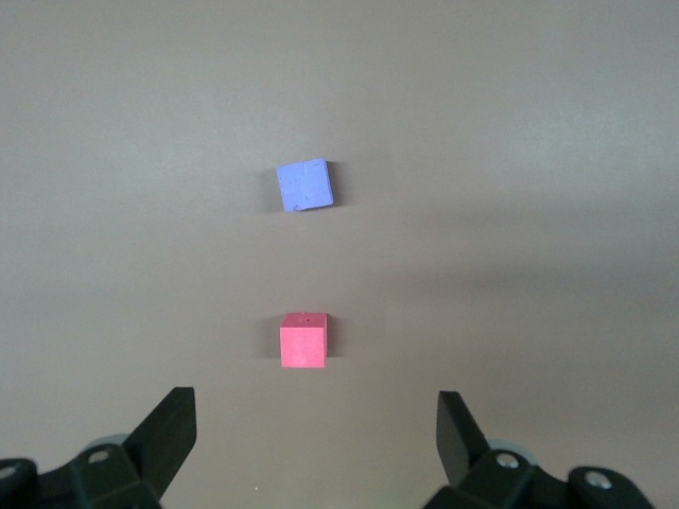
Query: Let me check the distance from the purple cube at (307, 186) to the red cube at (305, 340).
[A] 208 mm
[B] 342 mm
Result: A
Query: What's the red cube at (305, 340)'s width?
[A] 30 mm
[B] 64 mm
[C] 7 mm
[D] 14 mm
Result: B
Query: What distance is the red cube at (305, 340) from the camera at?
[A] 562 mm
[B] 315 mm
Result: A
